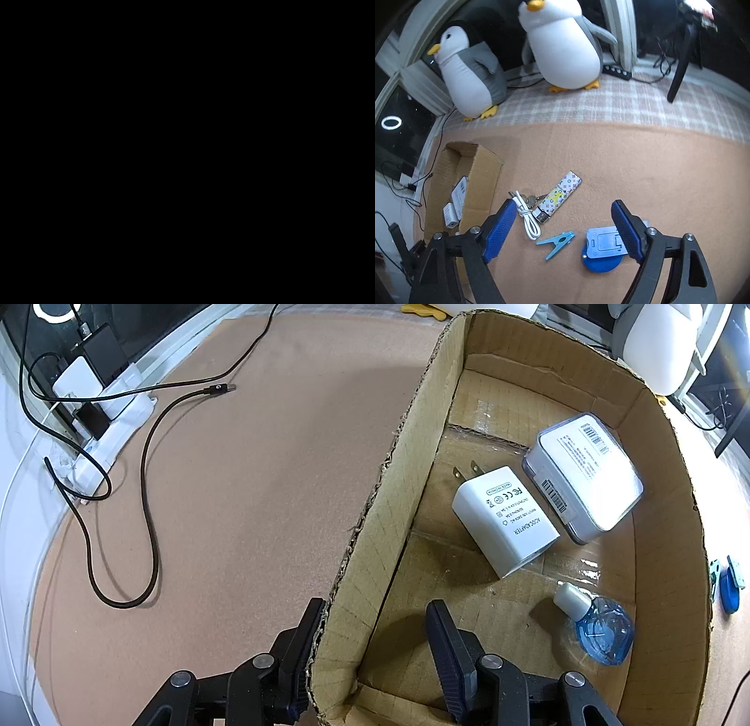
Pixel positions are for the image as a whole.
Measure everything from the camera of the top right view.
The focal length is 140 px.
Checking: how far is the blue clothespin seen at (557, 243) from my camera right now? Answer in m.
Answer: 0.164 m
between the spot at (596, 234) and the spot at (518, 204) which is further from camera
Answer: the spot at (518, 204)
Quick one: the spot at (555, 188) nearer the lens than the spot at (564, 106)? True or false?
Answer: true
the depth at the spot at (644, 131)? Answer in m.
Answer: 0.193 m
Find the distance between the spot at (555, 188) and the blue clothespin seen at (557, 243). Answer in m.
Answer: 0.075 m
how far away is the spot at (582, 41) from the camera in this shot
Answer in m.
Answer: 0.168 m
